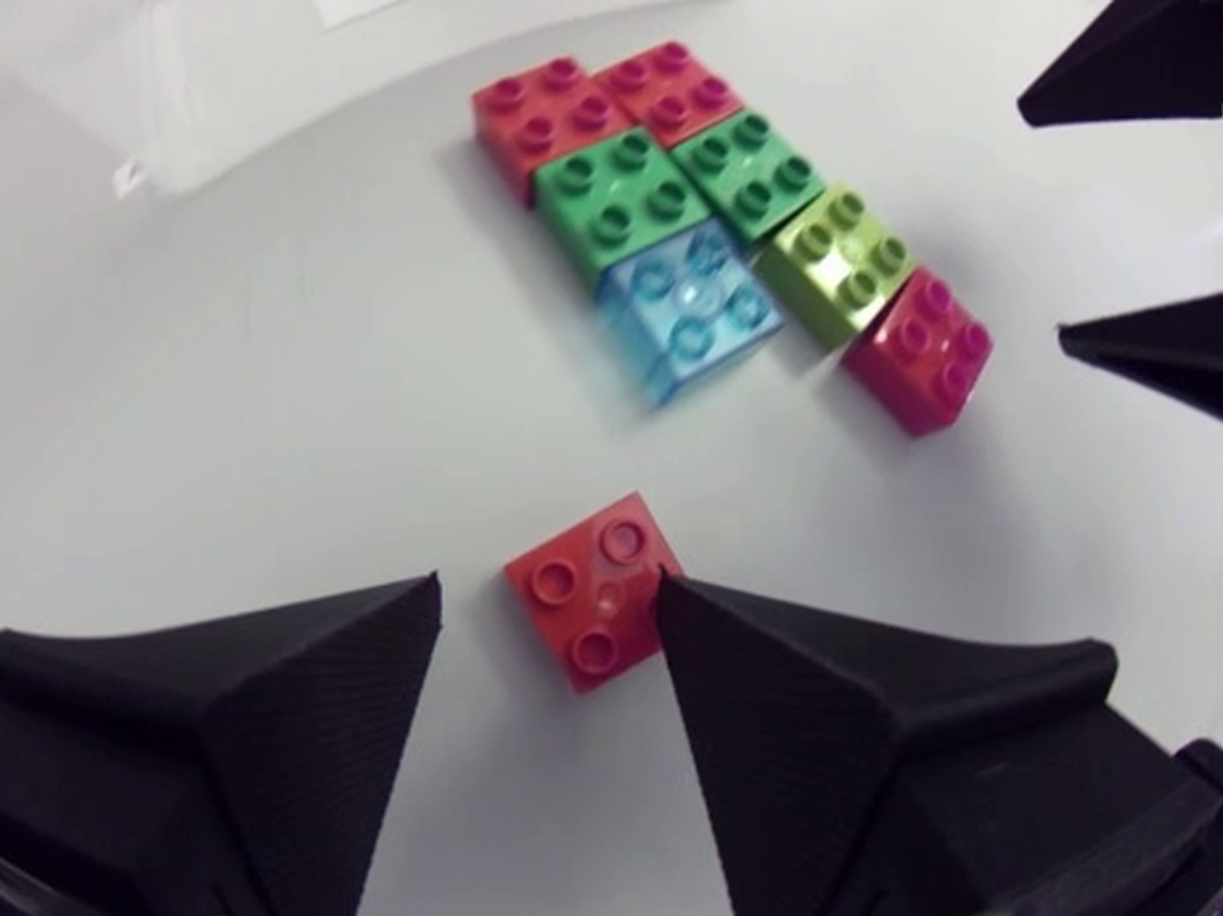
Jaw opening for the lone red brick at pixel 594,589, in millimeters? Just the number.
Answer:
32
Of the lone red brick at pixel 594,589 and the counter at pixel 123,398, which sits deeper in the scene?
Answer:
counter
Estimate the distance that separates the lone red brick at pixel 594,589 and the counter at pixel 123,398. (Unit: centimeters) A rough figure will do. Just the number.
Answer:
14
